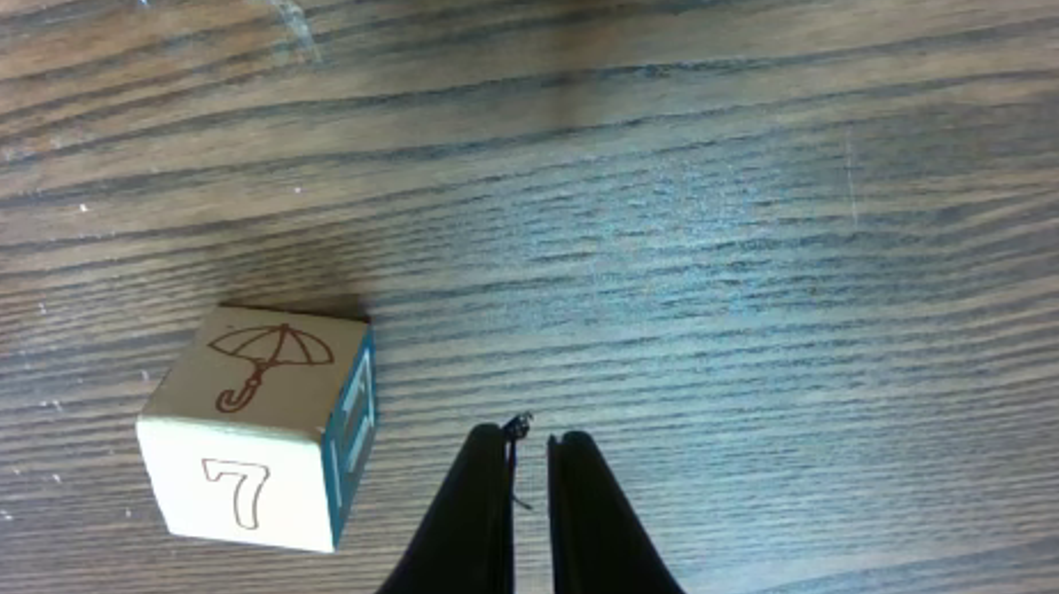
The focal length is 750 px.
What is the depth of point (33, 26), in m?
0.116
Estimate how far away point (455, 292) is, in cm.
13.7
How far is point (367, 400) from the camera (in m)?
0.145
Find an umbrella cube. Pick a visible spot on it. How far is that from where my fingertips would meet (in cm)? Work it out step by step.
Where the fingertips would meet: at (551, 467), depth ≈ 9.5 cm
Umbrella cube: at (257, 423), depth ≈ 11.8 cm
Forward = object depth − fingertip depth = 11.8 − 9.5 = 2.3 cm
Right of the fingertips ≈ -4.7 cm
Down from the fingertips ≈ 0.2 cm
Distance = √(forward² + right² + down²) = √(2.3² + (-4.7)² + 0.2²) = 5.2 cm
